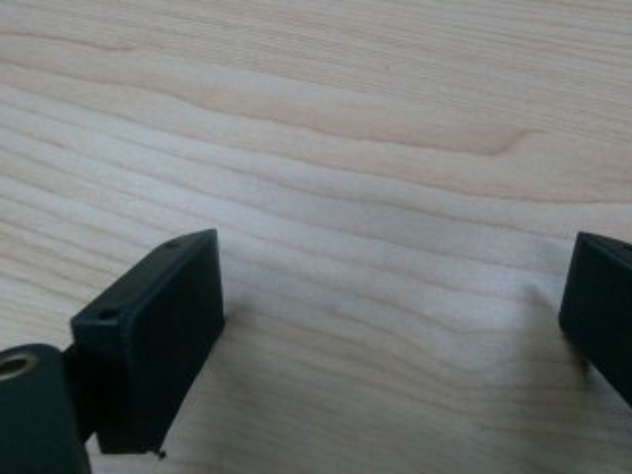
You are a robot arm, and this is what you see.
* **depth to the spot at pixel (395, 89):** 0.134 m.
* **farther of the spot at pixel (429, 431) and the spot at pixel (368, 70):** The spot at pixel (368, 70).
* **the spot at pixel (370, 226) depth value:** 0.113 m.
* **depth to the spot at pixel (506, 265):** 0.105 m.
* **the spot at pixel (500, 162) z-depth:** 0.119 m.
